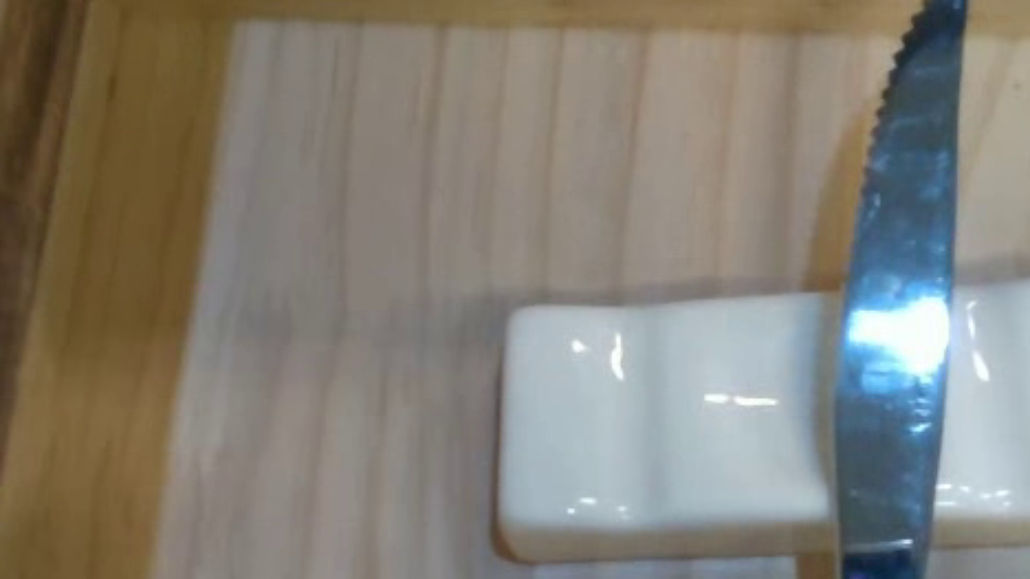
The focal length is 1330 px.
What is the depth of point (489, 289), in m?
0.250
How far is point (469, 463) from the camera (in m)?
0.242
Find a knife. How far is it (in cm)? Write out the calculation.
Position in the image: (890, 390)
Edges: (832, 416), (940, 425)
Apparent span = sqrt((940 - 832)^2 + (425 - 416)^2) = 108 px
True span ≈ 1.7 cm
Depth = focal length * true span / apparent span = 1330 * 1.7 / 108 = 20.9 cm
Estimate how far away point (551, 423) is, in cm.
22.3
